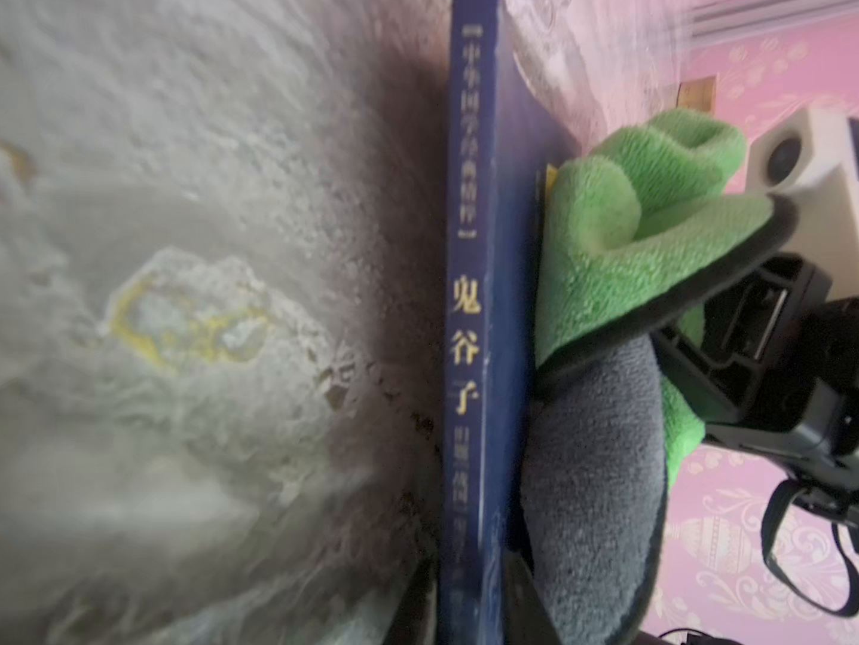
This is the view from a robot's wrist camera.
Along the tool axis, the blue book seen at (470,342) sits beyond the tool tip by 0.006 m.
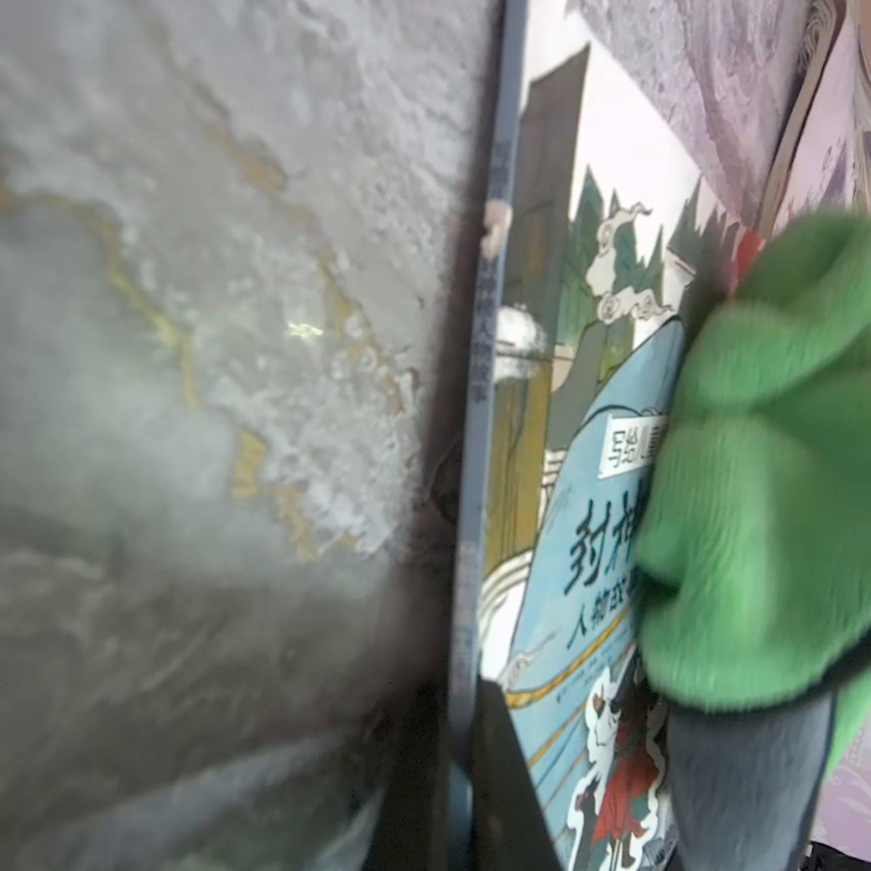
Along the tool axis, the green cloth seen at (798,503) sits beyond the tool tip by 0.052 m.
